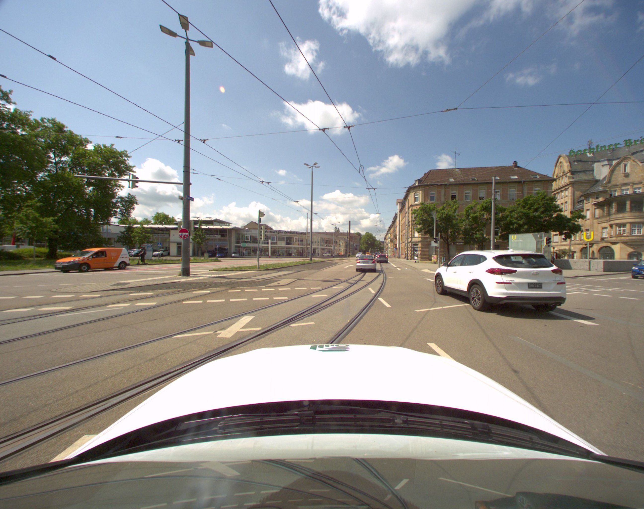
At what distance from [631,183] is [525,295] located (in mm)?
66965

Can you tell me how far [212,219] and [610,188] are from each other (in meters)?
88.2

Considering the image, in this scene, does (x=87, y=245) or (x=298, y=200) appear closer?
(x=298, y=200)

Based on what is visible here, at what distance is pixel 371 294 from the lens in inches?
340

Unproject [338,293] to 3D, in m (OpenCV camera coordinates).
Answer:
(0.43, 1.47, 8.81)

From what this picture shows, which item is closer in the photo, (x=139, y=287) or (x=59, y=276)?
(x=139, y=287)

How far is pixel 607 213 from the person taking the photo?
4552cm

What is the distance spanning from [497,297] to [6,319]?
36.7 feet

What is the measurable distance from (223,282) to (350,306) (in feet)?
24.7

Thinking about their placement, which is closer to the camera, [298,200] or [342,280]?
[342,280]

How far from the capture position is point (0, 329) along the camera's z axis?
15.0ft

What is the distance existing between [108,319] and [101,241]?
138 ft

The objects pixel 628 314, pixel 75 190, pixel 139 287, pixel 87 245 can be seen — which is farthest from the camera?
pixel 87 245

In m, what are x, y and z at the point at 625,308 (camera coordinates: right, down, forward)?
(8.14, 1.48, 6.56)

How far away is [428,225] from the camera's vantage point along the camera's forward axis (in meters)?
43.8

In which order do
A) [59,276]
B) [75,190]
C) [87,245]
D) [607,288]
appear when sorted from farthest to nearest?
[87,245] > [75,190] > [59,276] > [607,288]

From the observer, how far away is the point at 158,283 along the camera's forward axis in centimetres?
1066

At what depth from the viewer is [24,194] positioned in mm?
34515

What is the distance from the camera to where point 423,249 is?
161 feet

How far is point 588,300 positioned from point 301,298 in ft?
29.7

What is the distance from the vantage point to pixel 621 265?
1116 inches

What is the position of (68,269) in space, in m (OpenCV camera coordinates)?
(-17.85, 1.12, 16.65)

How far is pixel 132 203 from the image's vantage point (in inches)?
1456
